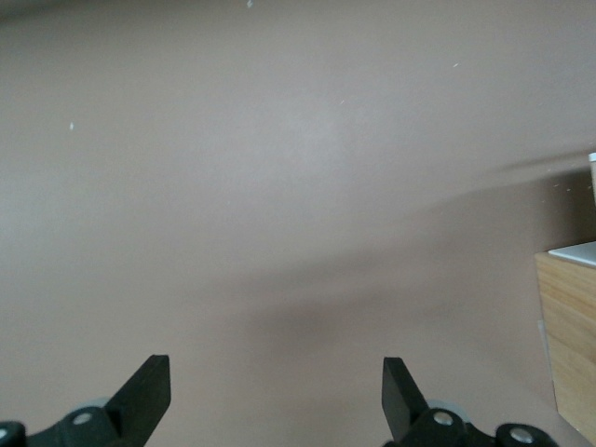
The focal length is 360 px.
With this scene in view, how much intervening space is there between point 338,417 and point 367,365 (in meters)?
0.095

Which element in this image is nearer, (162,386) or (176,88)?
(162,386)

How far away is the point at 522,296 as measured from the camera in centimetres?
52.5

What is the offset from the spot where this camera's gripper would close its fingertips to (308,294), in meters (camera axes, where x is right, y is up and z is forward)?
(0.022, -0.036, 0.367)

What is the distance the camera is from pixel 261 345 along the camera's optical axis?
0.541m

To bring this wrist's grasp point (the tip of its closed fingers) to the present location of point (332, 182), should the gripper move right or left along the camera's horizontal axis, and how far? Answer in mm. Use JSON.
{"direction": "right", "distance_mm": 56}

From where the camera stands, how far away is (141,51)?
1.645 ft

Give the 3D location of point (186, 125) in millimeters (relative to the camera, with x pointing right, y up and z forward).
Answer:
(-161, 145, 509)

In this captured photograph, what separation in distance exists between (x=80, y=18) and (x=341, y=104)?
384 millimetres

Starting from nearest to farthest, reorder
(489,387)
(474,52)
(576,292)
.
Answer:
(576,292) → (474,52) → (489,387)

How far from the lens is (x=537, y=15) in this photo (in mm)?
489

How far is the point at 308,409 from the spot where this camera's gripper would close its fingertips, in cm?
44.3

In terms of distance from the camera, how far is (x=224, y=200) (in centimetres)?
51.8

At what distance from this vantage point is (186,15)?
496 millimetres

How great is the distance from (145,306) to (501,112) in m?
0.586

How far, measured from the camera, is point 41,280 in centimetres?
53.8

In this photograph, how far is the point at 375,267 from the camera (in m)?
0.525

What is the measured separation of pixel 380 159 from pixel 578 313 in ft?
1.051

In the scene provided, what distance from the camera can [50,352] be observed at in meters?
0.549

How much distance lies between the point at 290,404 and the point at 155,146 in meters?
0.432

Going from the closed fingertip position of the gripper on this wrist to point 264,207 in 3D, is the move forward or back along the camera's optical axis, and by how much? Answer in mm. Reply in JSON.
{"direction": "forward", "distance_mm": 354}

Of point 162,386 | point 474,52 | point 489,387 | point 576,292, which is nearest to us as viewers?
point 162,386

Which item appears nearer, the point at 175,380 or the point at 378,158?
the point at 378,158

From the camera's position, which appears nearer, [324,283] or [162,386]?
[162,386]

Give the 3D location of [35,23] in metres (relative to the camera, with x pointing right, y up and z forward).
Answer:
(-0.371, 0.285, 0.502)

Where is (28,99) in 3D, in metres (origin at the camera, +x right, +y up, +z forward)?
(-0.389, 0.184, 0.511)

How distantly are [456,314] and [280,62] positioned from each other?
1.445 feet
